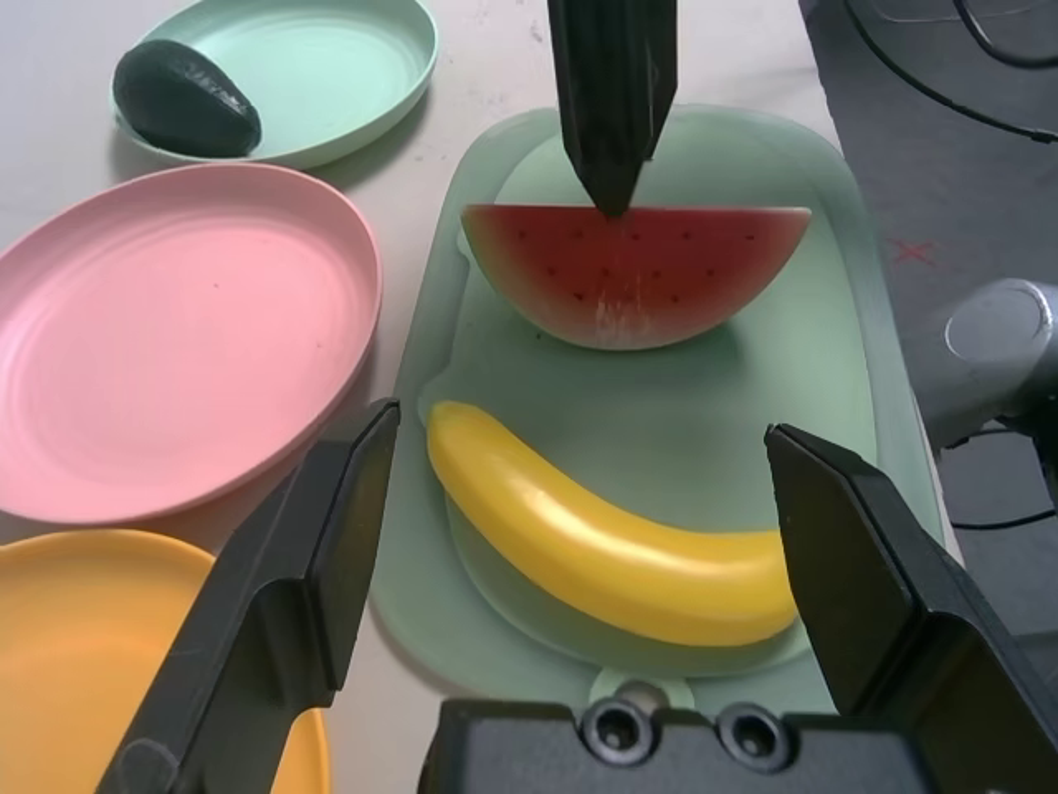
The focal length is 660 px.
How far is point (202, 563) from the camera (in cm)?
23.0
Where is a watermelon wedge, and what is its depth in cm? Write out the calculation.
Pixel: (640, 280)
Endpoints: (486, 276), (772, 280)
Apparent size = √((772 - 486)² + (280 - 276)²) = 286 px
True size ≈ 11.4 cm
Distance = focal length · true size / apparent size = 660 · 11.4 / 286 = 26.3 cm
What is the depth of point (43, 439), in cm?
27.8
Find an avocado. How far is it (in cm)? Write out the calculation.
Pixel: (174, 95)
Endpoints: (149, 141), (220, 70)
Apparent size = √((220 - 149)² + (141 - 70)²) = 100 px
True size ≈ 6.0 cm
Distance = focal length · true size / apparent size = 660 · 6.0 / 100 = 39.6 cm
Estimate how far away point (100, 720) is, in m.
0.221
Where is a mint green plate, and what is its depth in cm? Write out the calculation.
Pixel: (655, 429)
Endpoints: (400, 379), (922, 438)
Apparent size = √((922 - 400)² + (438 - 379)²) = 525 px
True size ≈ 21.8 cm
Distance = focal length · true size / apparent size = 660 · 21.8 / 525 = 27.4 cm
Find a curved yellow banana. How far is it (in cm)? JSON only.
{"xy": [645, 578], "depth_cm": 20.7}
